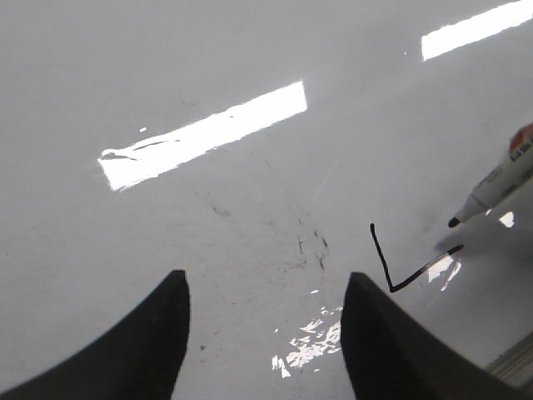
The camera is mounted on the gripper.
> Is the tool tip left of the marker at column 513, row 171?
yes
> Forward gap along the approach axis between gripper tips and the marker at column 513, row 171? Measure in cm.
The along-axis distance from the fingertips to the marker at column 513, row 171 works out to 10.7cm.
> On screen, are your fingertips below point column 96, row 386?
No.
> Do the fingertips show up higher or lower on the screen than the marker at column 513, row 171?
The fingertips are lower in the shot.
